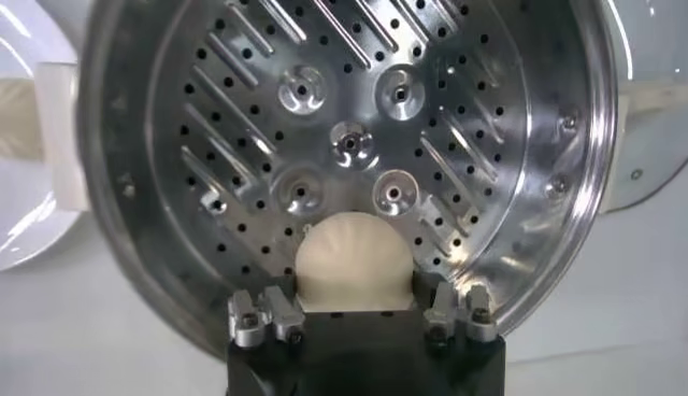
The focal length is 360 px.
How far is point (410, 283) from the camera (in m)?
0.233
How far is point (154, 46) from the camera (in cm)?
21.9
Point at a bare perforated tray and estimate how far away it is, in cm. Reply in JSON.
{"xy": [216, 129], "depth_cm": 25.2}
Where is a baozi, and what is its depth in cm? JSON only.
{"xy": [354, 262], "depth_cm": 22.7}
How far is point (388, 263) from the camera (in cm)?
23.0
